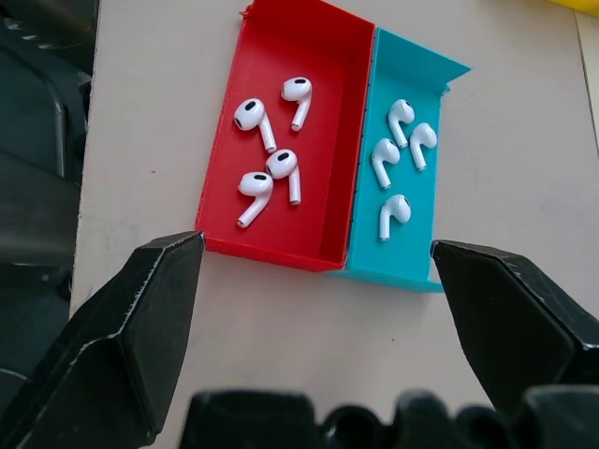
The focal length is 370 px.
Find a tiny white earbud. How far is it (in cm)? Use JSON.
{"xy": [296, 89], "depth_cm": 21.4}
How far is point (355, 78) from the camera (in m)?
0.23
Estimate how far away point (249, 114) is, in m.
0.20
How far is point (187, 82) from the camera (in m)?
0.21
